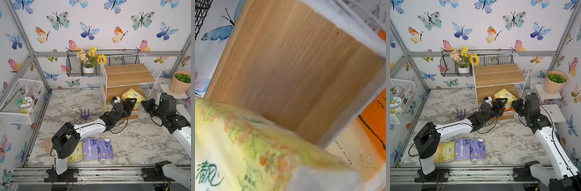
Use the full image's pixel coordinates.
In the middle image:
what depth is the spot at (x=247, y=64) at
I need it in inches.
~9.3 in
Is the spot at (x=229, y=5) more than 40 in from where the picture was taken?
no
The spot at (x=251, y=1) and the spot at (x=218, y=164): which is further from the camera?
the spot at (x=251, y=1)
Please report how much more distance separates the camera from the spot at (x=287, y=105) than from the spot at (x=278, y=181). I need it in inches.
~3.4 in
